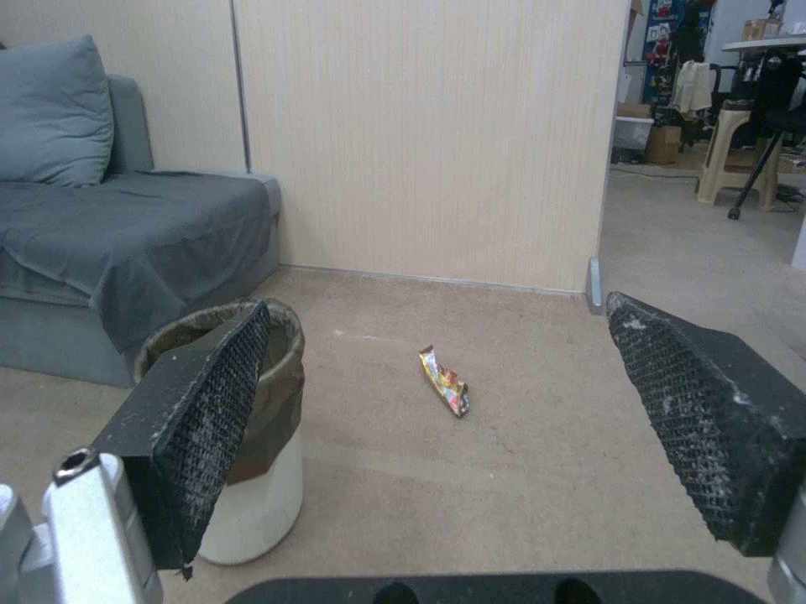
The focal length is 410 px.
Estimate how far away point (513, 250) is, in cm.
150.9
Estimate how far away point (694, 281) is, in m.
1.615
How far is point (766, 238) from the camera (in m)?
2.058
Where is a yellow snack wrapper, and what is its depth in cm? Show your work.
Pixel: (444, 382)
Endpoints: (419, 350), (468, 409)
Apparent size = sqrt((468 - 419)**2 + (409 - 350)**2) = 77 px
Physical size ~ 19.1 cm
Depth = focal length * physical size / apparent size = 410 * 19.1 / 77 = 101.7 cm
